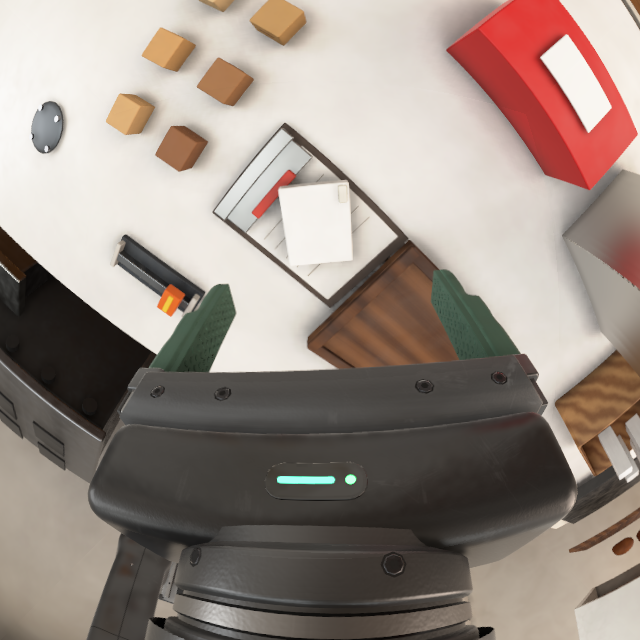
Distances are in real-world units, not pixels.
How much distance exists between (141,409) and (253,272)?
334 mm

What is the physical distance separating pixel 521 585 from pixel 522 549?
38.8cm

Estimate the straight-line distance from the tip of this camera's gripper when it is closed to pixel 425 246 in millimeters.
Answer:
245

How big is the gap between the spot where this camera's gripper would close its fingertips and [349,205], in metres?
0.186

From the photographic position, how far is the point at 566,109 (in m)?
0.172

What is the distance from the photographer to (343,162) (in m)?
0.309

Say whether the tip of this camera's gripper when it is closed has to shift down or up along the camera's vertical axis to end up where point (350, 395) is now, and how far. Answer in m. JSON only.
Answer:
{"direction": "down", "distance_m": 0.033}

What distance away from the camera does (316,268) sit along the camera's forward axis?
37.8 cm

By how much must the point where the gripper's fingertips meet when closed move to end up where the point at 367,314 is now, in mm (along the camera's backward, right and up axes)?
(-233, 56, -8)

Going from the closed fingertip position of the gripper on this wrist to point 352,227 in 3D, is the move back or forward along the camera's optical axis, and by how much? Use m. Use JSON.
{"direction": "forward", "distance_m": 0.183}

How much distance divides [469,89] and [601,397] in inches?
23.90

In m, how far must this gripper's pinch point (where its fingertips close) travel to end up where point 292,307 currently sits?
0.258

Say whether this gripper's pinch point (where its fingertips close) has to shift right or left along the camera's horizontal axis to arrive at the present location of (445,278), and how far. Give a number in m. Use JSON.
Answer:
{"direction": "right", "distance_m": 0.057}

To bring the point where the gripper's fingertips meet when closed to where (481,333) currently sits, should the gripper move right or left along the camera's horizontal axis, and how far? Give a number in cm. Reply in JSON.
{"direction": "right", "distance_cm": 5.5}

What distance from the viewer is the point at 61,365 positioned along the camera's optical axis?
0.722m

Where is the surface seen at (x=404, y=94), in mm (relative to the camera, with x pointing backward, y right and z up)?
(-259, 92, 245)

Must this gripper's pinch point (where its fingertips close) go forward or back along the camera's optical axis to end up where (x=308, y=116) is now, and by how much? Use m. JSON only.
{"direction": "forward", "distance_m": 0.117}

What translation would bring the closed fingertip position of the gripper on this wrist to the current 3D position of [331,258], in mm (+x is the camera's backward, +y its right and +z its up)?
(-188, 7, 57)

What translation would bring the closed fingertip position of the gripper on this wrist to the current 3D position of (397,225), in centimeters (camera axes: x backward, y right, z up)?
(-18.3, 8.7, 9.8)

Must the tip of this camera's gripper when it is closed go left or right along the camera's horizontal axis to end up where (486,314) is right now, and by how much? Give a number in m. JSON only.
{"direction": "right", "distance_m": 0.063}
